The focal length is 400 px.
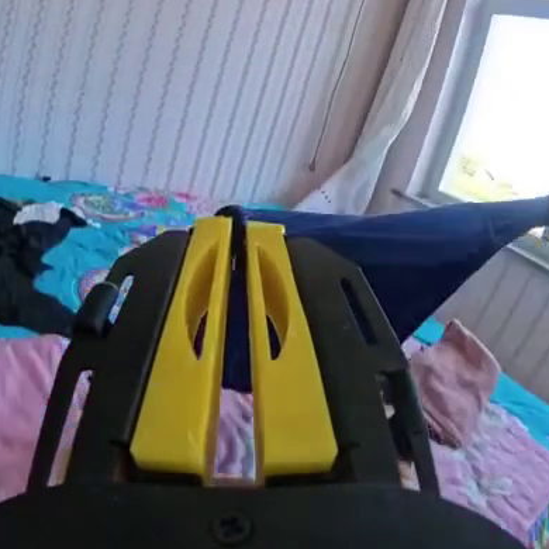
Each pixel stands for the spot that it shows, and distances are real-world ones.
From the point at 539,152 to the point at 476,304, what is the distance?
3.064 ft

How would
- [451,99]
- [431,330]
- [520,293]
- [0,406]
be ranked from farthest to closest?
[451,99] > [520,293] > [431,330] > [0,406]

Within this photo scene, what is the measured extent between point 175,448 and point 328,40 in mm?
2544

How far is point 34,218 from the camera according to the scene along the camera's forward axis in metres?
1.255

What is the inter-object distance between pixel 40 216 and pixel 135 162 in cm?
79.9

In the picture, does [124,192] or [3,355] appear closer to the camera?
[3,355]

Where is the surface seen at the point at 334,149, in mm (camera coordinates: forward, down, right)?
(2566, -827, 411)

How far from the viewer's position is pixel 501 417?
1.147 metres

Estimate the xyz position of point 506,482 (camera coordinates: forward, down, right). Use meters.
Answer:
(0.885, 0.562, 0.609)

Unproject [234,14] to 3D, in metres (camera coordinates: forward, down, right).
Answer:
(1.791, -1.357, -0.198)

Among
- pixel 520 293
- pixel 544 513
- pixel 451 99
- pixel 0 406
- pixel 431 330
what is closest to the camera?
pixel 0 406

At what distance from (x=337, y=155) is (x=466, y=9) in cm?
132.3

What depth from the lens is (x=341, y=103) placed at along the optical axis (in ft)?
7.941

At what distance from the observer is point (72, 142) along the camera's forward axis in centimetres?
175.2

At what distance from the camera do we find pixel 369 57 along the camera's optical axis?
7.643 feet

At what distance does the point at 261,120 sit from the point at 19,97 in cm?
134.0

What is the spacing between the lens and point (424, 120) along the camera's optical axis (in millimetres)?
2291

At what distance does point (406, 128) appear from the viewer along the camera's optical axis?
7.825ft

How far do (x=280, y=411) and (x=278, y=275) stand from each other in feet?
0.119

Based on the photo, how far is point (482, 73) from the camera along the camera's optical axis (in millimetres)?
2155

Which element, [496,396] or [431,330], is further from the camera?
[431,330]

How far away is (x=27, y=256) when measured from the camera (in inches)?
42.69

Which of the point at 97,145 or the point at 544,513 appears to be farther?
the point at 97,145
